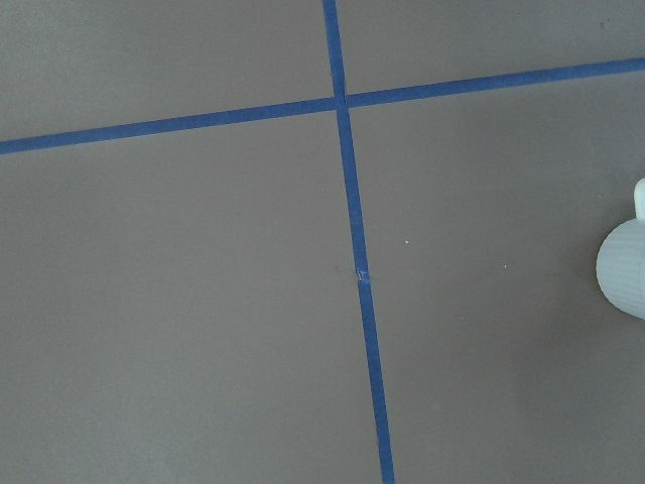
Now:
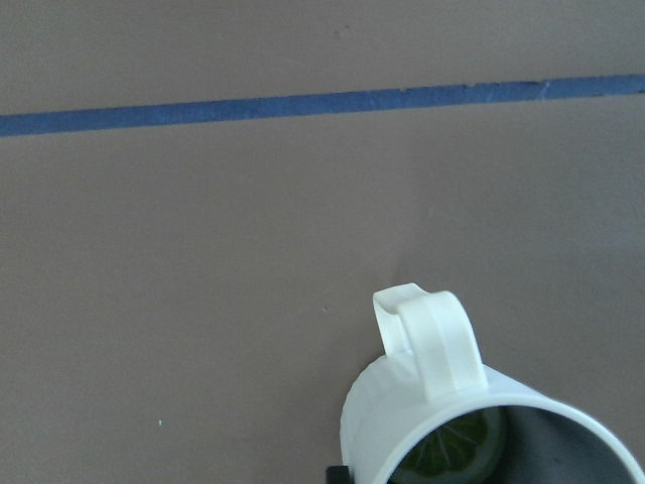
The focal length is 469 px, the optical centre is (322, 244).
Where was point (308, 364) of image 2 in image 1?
[589, 230]
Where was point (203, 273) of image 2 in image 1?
[525, 177]
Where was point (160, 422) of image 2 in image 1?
[505, 267]
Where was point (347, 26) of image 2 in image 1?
[609, 19]
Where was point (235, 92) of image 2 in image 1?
[541, 65]
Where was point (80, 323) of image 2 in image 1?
[454, 210]
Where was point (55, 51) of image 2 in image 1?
[432, 46]
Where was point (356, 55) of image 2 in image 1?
[615, 38]
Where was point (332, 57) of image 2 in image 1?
[600, 40]
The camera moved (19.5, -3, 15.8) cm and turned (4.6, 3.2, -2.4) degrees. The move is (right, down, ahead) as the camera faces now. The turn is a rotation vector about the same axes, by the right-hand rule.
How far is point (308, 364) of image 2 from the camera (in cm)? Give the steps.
Match in image 1: (589, 230)
Lens distortion: small
Corrected for the turn = (589, 230) rotated by (-4.6, -3.2, 2.4) degrees = (555, 278)
Shift in x = 555 - 308 = 247 px
Pixels from centre = 555 - 322 = 233 px
Depth = (focal length · move right - pixels from centre · move ahead) / shift = (469 · 19.5 - 233 · 15.8) / 247 = (9145.5 - 3681.4) / 247 = 5464.1 / 247 = 22.1 cm
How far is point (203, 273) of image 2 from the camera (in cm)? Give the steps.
Match in image 1: (525, 177)
Lens distortion: small
Corrected for the turn = (525, 177) rotated by (-4.6, -3.2, 2.4) degrees = (495, 224)
Shift in x = 495 - 203 = 292 px
Pixels from centre = 495 - 322 = 173 px
Depth = (focal length · move right - pixels from centre · move ahead) / shift = (469 · 19.5 - 173 · 15.8) / 292 = (9145.5 - 2733.4) / 292 = 6412.1 / 292 = 22.0 cm
